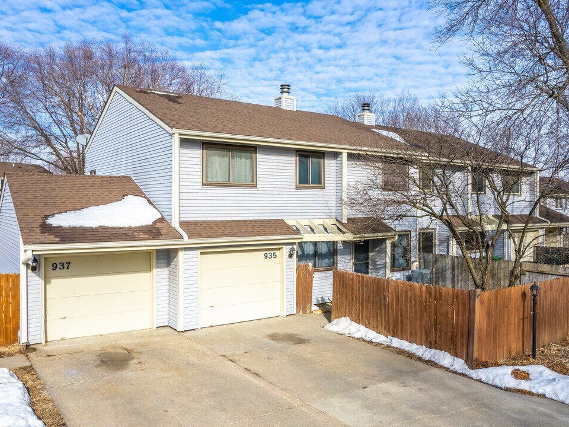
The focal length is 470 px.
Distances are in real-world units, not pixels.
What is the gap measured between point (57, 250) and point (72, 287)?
60.7 inches

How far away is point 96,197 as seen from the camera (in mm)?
12763

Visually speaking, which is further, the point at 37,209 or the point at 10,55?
the point at 10,55

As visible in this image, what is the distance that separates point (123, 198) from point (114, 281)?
243cm

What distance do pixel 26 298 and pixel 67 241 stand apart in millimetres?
1605

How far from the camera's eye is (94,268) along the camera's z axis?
11.7m

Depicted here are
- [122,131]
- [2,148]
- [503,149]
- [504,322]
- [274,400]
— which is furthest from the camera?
[2,148]

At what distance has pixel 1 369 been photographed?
858cm

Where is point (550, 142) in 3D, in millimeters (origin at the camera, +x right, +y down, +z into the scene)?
(7132, -1901, 12613)

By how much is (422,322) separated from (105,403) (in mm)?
6754

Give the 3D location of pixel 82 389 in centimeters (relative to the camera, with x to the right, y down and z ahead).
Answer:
(-353, 306, 819)

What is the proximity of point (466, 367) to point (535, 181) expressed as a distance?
1098 cm

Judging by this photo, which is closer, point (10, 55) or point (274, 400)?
point (274, 400)

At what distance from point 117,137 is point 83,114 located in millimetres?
16724

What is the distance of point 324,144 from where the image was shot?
14954mm

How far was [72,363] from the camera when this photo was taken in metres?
9.54

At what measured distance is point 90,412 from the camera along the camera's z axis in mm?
7264

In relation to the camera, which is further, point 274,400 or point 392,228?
point 392,228

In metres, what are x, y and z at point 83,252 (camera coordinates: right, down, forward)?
(-4.55, 0.88, 10.63)

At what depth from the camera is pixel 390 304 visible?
11.4m

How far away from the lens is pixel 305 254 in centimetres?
1520

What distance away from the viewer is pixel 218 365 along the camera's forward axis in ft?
31.6

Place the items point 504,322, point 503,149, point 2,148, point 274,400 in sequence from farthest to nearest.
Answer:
1. point 2,148
2. point 503,149
3. point 504,322
4. point 274,400
